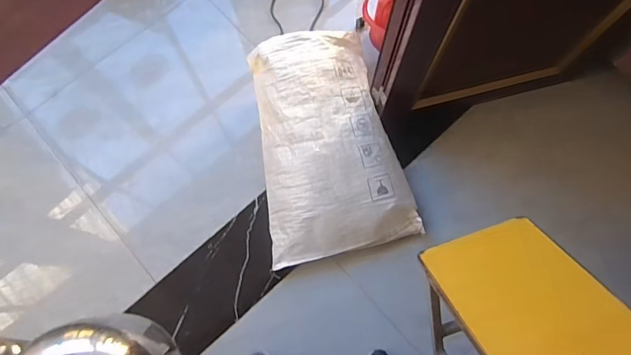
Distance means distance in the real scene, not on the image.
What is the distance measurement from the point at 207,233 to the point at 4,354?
3.236 ft

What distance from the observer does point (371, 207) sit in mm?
1301

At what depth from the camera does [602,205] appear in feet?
5.470

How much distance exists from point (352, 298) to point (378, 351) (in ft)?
0.590

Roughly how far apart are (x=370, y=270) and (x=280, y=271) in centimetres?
30.0

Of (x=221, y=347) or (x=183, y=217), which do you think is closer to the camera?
(x=221, y=347)

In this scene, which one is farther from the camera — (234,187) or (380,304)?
(234,187)

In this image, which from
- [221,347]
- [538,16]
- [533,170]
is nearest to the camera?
[221,347]

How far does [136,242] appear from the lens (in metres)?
1.403

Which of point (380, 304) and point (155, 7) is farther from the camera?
point (155, 7)

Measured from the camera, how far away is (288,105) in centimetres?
131.0

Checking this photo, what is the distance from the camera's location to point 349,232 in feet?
4.289

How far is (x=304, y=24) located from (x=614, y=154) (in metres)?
1.307

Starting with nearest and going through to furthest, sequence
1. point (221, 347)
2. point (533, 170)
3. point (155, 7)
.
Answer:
1. point (221, 347)
2. point (533, 170)
3. point (155, 7)

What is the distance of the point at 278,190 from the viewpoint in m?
1.341

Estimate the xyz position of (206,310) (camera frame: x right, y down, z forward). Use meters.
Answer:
(-0.357, 0.438, 1.370)

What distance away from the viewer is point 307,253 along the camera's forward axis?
4.300 feet

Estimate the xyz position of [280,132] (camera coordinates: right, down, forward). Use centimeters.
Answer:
(-11.1, -14.1, 130.9)

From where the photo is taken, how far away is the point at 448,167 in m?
1.578

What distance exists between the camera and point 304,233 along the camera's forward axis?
51.30 inches

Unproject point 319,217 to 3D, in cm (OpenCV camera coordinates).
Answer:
(1.1, 12.1, 126.8)

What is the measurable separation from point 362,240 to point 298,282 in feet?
0.835

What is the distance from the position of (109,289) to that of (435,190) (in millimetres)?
1222
